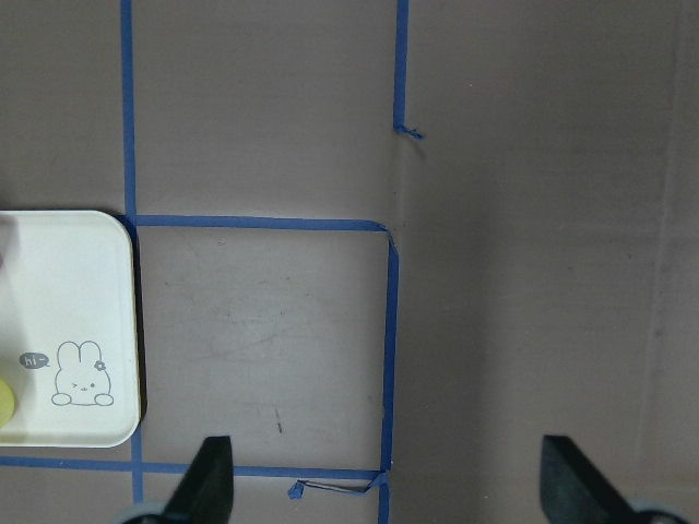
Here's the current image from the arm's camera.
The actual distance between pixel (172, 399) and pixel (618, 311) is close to 42.4 centimeters.
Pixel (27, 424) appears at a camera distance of 48.6 centimeters.
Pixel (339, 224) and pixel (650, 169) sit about 27.9 centimeters from each other.
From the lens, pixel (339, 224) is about 45.8 centimeters away.
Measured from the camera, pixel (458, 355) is 47.0 centimeters away.
